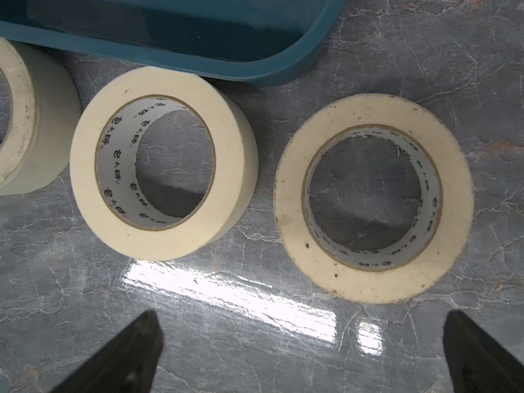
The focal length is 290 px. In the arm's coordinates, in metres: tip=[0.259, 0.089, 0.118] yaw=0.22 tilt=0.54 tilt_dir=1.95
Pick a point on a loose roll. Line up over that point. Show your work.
Loose roll: pixel (373, 199)
Where the gripper would land: (312, 265)
Gap right in the picture: about 0.042 m
Gap up in the picture: about 0.036 m
Picture right, in the arm's axes = (cos(yaw), sin(yaw)) = (cos(0.22), sin(0.22)) = (0.976, 0.218)
Picture up, in the arm's axes = (-sin(yaw), cos(yaw)) = (-0.218, 0.976)
Move = gap right * picture right + gap up * picture up = 0.042 * (0.976, 0.218) + 0.036 * (-0.218, 0.976) = (0.033, 0.044) m
Goal = tip + move = (0.259, 0.089) + (0.033, 0.044) = (0.292, 0.133) m
Distance to move = sqrt(0.033^2 + 0.044^2) = 0.055 m
Lined up already (within 0.02 m)? 0.055 >= 0.02, so no
